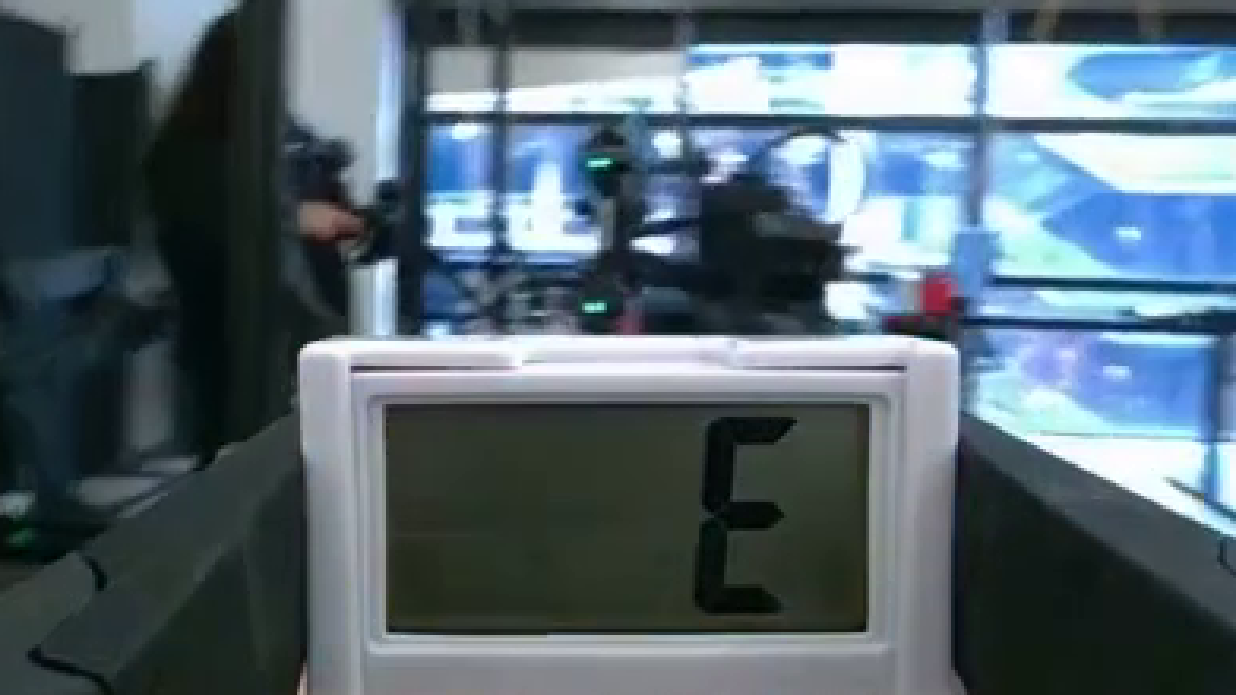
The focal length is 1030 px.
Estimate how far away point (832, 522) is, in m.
0.09
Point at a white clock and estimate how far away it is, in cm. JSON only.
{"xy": [633, 519], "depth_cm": 9.4}
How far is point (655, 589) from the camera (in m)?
0.09
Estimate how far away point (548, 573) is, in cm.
9.4
